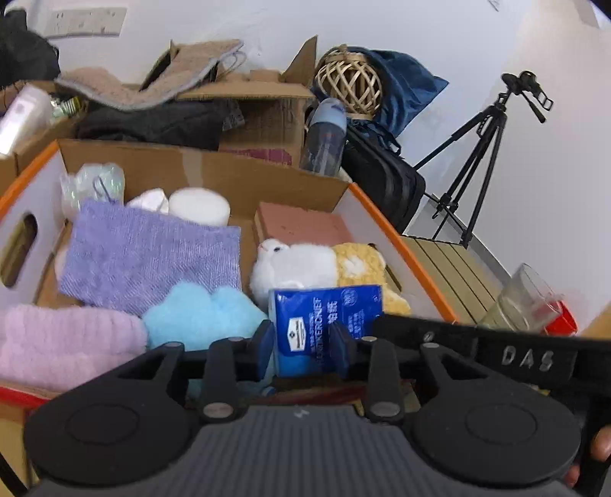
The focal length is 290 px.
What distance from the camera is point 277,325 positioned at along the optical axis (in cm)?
15.8

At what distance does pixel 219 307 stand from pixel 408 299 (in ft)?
0.527

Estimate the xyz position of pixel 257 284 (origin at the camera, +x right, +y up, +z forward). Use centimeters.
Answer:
(-3.2, -2.0, 20.1)

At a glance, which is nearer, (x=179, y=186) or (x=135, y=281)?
(x=135, y=281)

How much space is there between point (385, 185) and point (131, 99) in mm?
376

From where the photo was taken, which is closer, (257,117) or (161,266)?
(161,266)

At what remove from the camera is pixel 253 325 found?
16.6cm

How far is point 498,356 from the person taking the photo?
0.092 m

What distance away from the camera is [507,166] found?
4.631 feet

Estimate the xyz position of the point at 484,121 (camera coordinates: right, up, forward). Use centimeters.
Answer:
(59.9, 44.6, 72.1)

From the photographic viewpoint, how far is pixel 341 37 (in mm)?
657

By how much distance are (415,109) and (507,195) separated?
1266mm

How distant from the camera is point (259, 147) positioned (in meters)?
0.441

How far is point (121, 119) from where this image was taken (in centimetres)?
25.7

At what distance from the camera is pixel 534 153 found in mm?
1217

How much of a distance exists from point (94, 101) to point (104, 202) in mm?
235

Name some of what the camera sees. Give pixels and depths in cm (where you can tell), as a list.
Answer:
- glass (523, 298)
- tripod (477, 153): 77.7 cm
- blue tissue pack (325, 321)
- white roll (199, 205): 24.2 cm
- purple towel (149, 260): 17.2 cm
- water bottle (325, 138)

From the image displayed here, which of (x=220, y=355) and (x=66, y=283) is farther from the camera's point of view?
(x=66, y=283)
